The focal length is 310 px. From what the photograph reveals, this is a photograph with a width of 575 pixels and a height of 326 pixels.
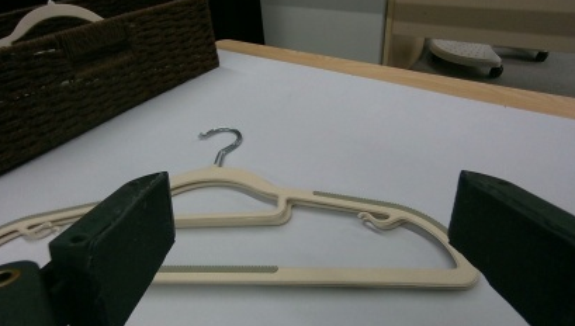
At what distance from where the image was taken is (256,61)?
548mm

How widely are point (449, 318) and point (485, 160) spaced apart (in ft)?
0.549

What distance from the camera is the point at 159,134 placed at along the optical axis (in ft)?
1.278

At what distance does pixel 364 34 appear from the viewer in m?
1.461

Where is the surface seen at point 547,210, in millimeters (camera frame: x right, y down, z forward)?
(59, 11, 69)

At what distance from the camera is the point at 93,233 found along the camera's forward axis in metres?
0.060

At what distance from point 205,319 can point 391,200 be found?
6.83 inches

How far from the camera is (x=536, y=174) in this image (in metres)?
0.270

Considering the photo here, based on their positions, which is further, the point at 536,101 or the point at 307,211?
the point at 536,101

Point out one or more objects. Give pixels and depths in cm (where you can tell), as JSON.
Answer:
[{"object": "basket", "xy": [92, 73], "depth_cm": 38.5}, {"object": "hanger", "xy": [338, 277]}]

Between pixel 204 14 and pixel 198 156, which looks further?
pixel 204 14

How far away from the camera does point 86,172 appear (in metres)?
0.341

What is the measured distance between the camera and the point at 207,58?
1.694 feet

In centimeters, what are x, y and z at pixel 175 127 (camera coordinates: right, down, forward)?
(-14.7, -4.7, 39.8)

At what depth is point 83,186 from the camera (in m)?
0.322

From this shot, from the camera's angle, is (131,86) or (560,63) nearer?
(131,86)

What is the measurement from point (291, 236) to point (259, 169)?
3.70 inches

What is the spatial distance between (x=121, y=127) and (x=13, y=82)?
11.8 centimetres
